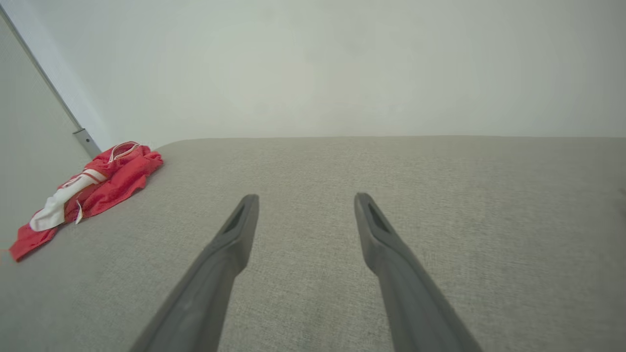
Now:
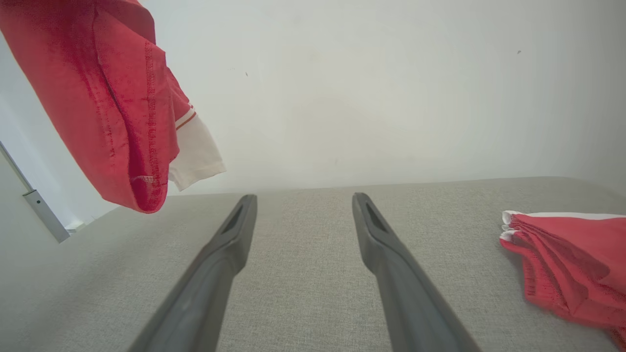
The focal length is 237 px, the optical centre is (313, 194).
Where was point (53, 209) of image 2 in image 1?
[101, 149]
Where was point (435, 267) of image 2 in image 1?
[543, 234]
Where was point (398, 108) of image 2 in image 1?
[486, 38]
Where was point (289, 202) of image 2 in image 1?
[341, 147]
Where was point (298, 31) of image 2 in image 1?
out of view
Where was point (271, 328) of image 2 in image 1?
[329, 284]
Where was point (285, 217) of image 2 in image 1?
[338, 162]
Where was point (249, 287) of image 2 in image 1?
[300, 235]
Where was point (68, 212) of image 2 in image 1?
hidden
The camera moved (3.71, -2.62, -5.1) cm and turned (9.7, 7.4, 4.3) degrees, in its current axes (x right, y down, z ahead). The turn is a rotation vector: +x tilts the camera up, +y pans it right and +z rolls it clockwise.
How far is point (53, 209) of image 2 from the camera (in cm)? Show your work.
Same point in image 1: (101, 149)
Lens distortion: too large to triangulate
Estimated depth ≈ 92.9 cm
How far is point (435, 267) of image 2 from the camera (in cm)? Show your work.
Same point in image 1: (543, 234)
Lens distortion: too large to triangulate
Estimated depth ≈ 25.9 cm
